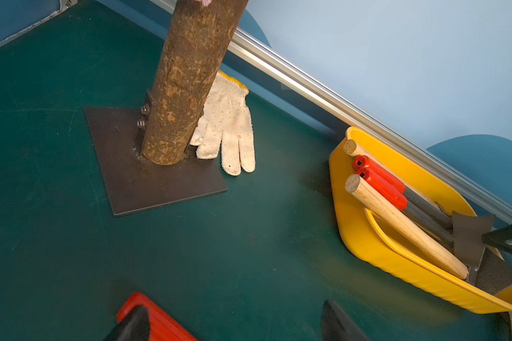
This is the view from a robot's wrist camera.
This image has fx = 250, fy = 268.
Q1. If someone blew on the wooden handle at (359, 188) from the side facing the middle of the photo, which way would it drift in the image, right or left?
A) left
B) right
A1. B

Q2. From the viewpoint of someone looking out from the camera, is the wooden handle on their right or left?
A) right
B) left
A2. A

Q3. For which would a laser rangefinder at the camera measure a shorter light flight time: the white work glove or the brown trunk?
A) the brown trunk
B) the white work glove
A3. A

